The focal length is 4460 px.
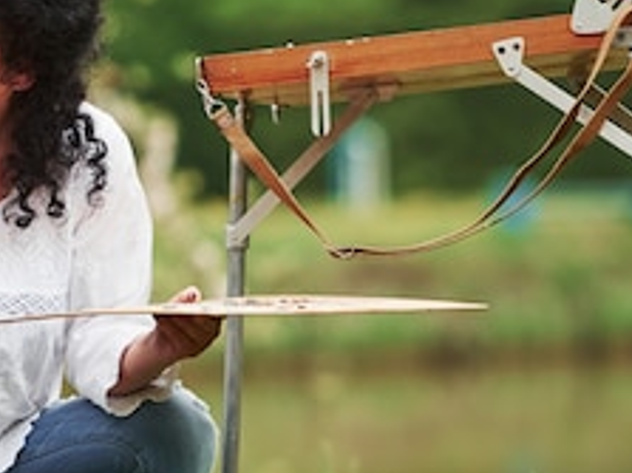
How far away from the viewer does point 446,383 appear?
26.7m

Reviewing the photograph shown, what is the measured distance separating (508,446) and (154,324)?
1473cm

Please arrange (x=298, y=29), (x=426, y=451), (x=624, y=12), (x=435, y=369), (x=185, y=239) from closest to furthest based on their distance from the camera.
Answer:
(x=624, y=12)
(x=185, y=239)
(x=426, y=451)
(x=435, y=369)
(x=298, y=29)

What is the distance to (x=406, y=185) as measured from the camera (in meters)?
43.1

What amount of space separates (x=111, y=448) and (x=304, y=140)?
33802 millimetres

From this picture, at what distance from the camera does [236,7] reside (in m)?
39.8

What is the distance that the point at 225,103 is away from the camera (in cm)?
741

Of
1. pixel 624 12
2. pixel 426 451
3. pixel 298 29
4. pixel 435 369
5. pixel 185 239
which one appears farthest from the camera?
pixel 298 29

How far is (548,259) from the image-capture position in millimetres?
28847

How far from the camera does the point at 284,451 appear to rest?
68.6 ft

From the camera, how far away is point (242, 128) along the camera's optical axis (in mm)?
7228

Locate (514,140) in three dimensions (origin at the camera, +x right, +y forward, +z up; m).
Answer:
(1.88, 42.35, 0.91)

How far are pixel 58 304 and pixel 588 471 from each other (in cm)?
1268

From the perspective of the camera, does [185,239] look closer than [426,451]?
Yes

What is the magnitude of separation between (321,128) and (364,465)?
13492mm

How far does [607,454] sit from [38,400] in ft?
44.6

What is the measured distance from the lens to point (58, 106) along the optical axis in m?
7.06

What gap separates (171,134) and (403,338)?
11.6 m

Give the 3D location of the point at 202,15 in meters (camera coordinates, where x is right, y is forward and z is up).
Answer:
(-1.05, 41.14, 2.04)

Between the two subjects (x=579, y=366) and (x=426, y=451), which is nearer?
(x=426, y=451)

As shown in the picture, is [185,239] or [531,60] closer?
[531,60]

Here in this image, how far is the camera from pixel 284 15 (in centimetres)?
3999

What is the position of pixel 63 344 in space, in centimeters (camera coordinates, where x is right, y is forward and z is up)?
(-41, 718, -17)
